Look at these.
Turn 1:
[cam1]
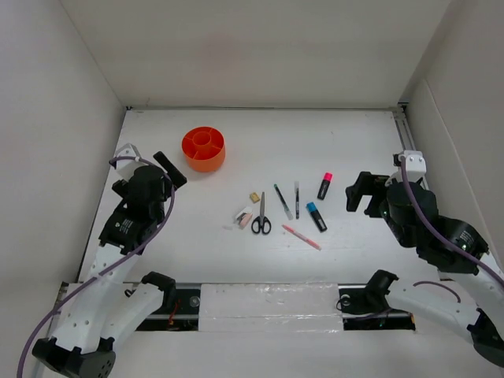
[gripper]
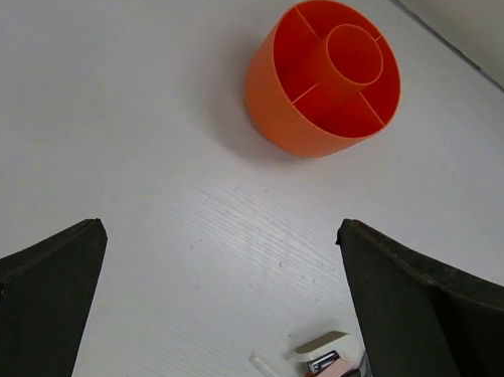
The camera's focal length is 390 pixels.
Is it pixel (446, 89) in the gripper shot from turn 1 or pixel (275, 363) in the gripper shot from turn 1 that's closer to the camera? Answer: I'd say pixel (275, 363) in the gripper shot from turn 1.
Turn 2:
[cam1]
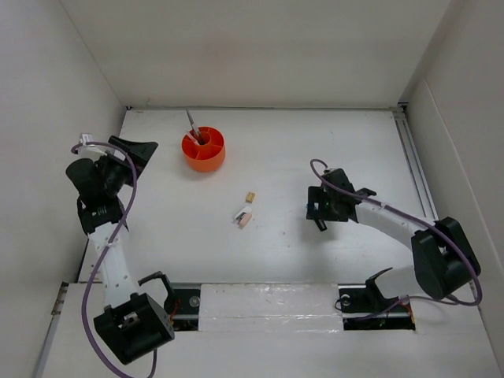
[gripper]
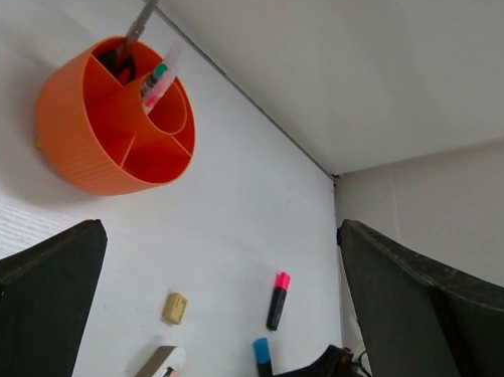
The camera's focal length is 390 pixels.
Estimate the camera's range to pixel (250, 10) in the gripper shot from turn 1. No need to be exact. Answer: Estimated at 473 millimeters.
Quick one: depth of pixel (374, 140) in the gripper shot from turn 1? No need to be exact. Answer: It's about 504 millimeters away.
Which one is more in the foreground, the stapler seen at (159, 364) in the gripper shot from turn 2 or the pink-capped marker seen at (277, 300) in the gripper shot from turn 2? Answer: The stapler is closer to the camera.
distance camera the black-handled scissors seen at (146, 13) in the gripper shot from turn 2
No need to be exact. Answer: It's roughly 356 millimeters from the lens.
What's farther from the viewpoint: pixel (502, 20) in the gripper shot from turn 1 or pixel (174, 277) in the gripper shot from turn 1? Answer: Farther: pixel (502, 20) in the gripper shot from turn 1
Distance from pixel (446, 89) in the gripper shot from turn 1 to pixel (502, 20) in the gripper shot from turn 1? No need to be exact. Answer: I'd say 119 millimeters.
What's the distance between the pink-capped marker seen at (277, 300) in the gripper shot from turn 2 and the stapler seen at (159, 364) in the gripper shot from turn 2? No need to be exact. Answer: Close to 300 millimeters.
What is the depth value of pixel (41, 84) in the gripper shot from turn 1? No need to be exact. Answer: Its depth is about 364 millimeters.
